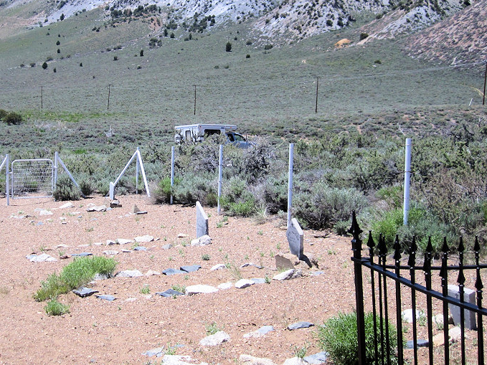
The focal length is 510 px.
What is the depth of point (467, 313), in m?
4.506
